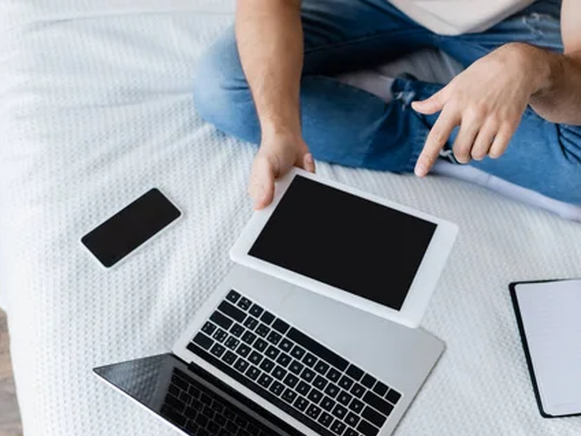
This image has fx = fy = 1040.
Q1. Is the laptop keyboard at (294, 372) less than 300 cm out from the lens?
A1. yes

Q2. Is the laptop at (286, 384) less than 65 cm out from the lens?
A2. no

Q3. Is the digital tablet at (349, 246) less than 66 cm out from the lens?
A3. no

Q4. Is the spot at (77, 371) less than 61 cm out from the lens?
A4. no

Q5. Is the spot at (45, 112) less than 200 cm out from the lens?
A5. yes

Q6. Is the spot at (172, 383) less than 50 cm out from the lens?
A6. no

